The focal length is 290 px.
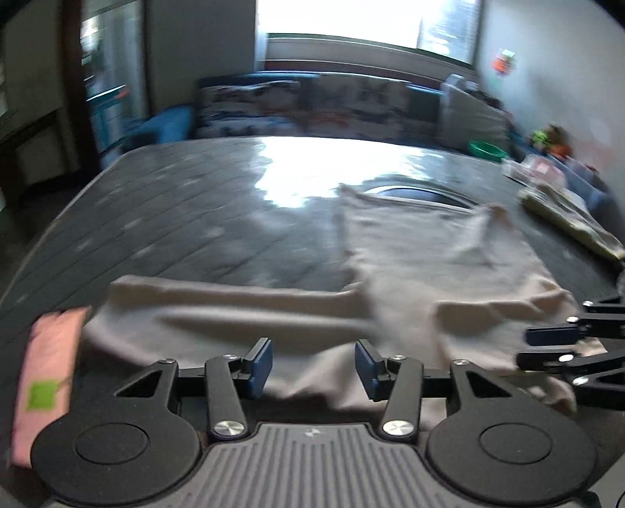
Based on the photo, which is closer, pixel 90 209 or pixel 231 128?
pixel 90 209

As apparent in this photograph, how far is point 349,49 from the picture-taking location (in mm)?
1969

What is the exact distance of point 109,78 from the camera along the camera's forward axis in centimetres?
248.8

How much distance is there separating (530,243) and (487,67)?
2880 millimetres

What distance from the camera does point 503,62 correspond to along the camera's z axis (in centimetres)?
147.0

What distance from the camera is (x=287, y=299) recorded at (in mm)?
247

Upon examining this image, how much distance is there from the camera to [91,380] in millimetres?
175

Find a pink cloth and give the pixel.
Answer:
(47, 371)

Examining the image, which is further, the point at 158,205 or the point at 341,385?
the point at 158,205

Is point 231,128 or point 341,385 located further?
point 231,128

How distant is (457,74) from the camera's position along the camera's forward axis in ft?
6.961

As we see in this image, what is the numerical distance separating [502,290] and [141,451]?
0.342 m

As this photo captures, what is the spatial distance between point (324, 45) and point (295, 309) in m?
2.627

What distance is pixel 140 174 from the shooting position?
0.446 meters

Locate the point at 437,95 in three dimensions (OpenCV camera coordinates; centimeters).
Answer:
(87.9, -128.2, 166.2)

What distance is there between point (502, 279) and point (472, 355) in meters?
0.135

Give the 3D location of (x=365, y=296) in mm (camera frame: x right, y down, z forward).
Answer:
(43, 19, 243)

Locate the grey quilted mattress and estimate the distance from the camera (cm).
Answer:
(195,219), 34.2 cm

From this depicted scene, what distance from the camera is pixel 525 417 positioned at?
0.053 m
